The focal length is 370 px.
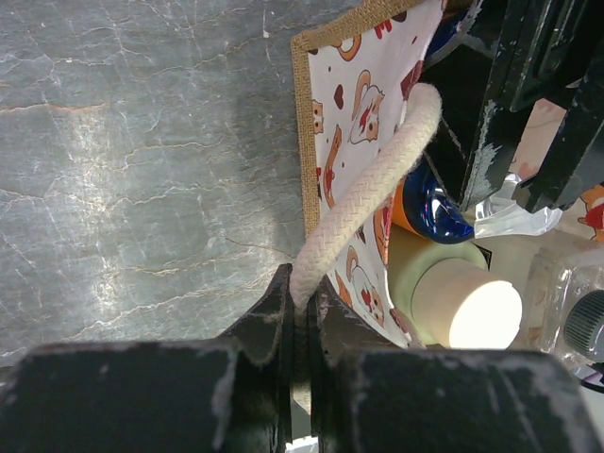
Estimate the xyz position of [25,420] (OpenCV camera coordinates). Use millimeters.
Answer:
(-25, 18, 33)

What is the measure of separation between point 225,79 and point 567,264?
23.8 cm

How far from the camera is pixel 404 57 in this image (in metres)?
0.157

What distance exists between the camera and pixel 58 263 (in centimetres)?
25.3

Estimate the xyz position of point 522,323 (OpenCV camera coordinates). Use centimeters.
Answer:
(12.2, 5.6, 20.8)

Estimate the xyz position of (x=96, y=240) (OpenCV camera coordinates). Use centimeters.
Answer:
(-14.9, 1.0, 25.7)

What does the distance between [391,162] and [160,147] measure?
203 mm

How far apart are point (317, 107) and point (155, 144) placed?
4.64 inches

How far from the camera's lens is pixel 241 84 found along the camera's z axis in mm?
262

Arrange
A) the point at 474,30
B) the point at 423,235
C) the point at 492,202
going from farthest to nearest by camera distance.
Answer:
the point at 423,235 → the point at 492,202 → the point at 474,30

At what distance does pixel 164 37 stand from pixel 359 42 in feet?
0.424

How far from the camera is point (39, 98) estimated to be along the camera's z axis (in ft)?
0.739

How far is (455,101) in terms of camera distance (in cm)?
15.6

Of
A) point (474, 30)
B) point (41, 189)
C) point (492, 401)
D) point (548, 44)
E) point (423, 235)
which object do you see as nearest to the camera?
point (492, 401)

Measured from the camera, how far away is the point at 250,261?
11.83 inches

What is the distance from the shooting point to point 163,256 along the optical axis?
0.906ft

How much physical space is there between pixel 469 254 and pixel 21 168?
11.10 inches

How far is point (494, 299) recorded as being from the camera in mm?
181

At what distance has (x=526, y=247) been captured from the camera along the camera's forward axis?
0.205 m

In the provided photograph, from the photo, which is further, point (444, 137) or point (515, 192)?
point (444, 137)

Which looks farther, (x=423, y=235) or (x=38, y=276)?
(x=38, y=276)

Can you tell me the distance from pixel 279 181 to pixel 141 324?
0.507 ft
